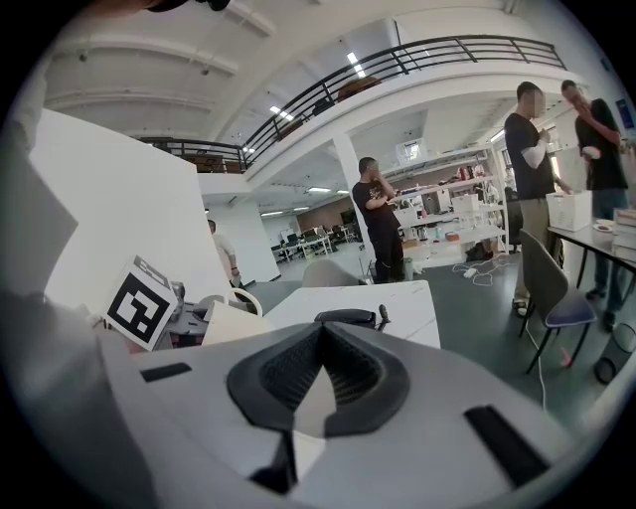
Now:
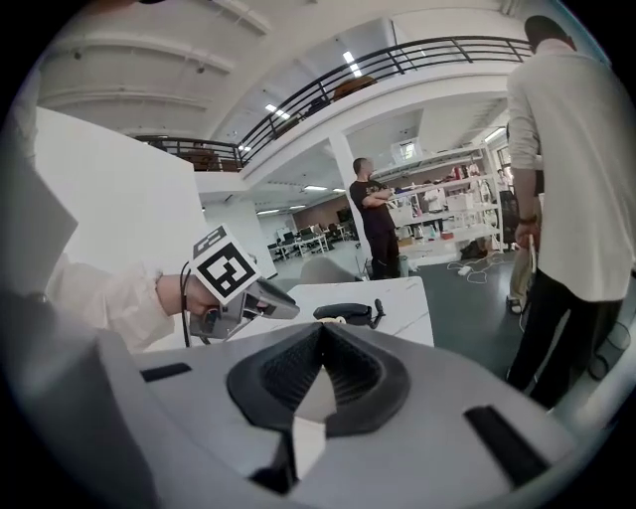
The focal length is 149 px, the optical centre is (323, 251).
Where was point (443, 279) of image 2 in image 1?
[449, 282]
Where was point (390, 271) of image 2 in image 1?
[394, 274]
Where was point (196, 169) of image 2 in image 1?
[199, 170]
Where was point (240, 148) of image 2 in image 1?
[245, 150]
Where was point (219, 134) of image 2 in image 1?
[223, 136]
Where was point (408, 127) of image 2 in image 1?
[413, 128]
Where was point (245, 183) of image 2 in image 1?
[249, 184]
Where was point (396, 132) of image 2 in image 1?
[400, 133]
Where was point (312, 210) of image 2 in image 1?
[316, 211]
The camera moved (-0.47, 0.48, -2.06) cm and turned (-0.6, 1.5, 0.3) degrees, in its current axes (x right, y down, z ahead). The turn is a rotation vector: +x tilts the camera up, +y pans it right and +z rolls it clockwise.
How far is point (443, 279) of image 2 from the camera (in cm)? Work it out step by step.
Match in image 1: (449, 282)
Lens distortion: too large to triangulate
Depth: about 159.6 cm
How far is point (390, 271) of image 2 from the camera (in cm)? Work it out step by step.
Match in image 1: (394, 274)
Lens distortion: small
Without the rotation = (394, 274) rotated by (0.6, -1.5, -0.3) degrees = (389, 272)
Shift in x = 389 - 390 = -1 px, too small to triangulate
Depth: about 172.3 cm
